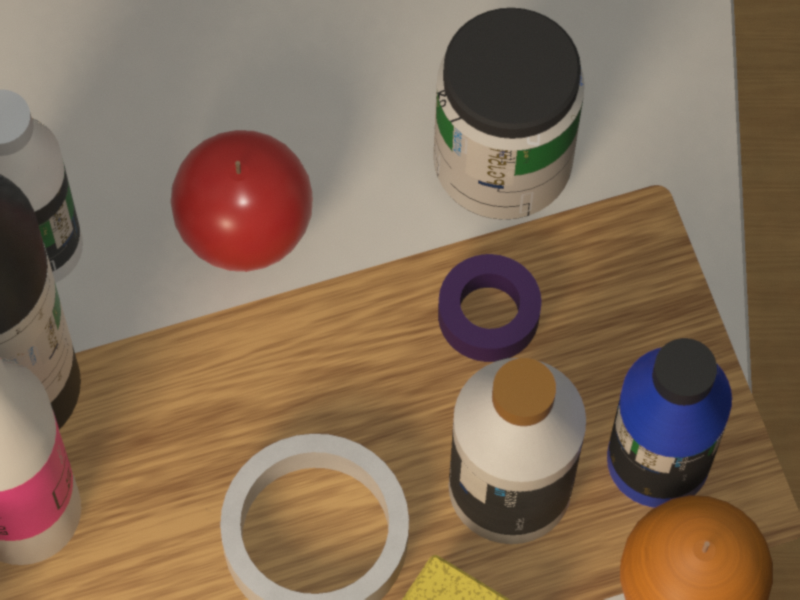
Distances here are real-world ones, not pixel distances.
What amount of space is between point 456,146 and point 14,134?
236 mm

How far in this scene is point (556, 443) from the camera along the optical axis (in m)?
1.241

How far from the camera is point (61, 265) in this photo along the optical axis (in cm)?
137.9

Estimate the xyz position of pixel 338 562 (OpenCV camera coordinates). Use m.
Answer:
(-0.032, 0.136, 1.331)

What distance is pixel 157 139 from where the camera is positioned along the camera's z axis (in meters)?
1.427

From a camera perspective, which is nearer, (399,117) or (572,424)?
(572,424)

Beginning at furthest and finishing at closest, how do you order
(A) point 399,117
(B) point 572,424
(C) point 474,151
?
(A) point 399,117
(C) point 474,151
(B) point 572,424

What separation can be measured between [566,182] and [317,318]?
0.156 meters

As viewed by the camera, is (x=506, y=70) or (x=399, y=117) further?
(x=399, y=117)

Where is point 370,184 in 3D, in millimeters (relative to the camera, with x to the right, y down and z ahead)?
(-16, -64, 1417)

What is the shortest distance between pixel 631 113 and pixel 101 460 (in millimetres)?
352

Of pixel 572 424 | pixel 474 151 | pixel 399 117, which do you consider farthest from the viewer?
pixel 399 117

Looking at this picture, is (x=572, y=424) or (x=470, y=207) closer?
(x=572, y=424)

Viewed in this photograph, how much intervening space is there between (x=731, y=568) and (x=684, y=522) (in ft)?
0.106

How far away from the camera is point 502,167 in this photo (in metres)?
1.344

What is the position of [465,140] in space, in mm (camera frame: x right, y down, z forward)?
(34, -83, 1333)

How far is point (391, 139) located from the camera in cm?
142.8

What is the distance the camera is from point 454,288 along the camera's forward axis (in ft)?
4.501

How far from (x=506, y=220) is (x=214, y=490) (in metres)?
0.220

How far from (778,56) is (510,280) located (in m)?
0.856

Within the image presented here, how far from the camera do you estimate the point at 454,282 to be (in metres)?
1.373

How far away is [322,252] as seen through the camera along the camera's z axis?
4.595 feet

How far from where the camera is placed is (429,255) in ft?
4.594
